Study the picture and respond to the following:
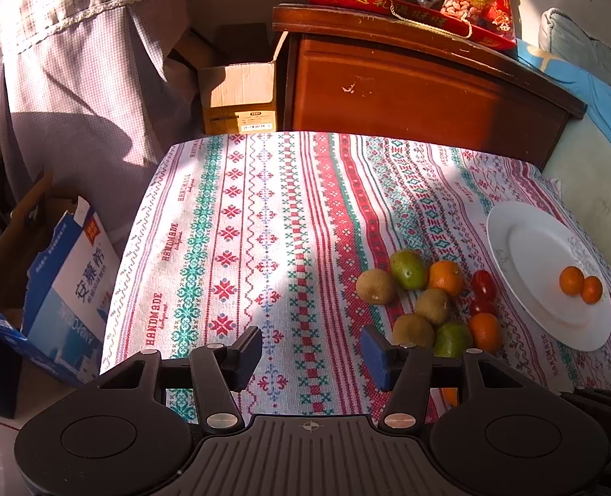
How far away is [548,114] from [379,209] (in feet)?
1.176

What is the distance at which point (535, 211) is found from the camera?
307 mm

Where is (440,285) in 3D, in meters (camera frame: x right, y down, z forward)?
(0.102, 0.028, 0.212)

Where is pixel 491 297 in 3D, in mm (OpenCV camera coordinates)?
(156, 41, 218)

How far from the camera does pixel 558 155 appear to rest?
37.8cm

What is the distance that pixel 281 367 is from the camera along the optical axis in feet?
0.584

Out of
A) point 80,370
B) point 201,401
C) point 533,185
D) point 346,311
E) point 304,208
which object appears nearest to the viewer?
point 201,401

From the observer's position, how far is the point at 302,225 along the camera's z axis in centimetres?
26.5

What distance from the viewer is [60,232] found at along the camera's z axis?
12.04 inches

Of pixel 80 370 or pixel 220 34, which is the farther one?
pixel 220 34

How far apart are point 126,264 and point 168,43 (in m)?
0.346

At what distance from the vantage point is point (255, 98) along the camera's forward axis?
447mm

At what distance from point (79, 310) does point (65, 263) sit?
0.262 feet

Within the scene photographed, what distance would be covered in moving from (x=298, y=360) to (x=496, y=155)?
42.2 centimetres

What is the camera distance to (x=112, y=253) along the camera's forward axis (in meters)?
0.455

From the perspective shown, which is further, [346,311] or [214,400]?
[346,311]

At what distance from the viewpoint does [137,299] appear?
19.6 cm

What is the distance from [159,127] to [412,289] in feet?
1.442

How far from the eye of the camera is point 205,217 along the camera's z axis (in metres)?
0.262

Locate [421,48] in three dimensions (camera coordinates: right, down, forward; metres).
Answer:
(0.130, -0.230, 0.274)

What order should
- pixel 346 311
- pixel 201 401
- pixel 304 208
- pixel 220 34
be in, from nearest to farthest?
1. pixel 201 401
2. pixel 346 311
3. pixel 304 208
4. pixel 220 34

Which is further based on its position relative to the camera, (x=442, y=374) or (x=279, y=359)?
(x=279, y=359)

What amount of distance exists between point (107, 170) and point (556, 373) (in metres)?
0.626
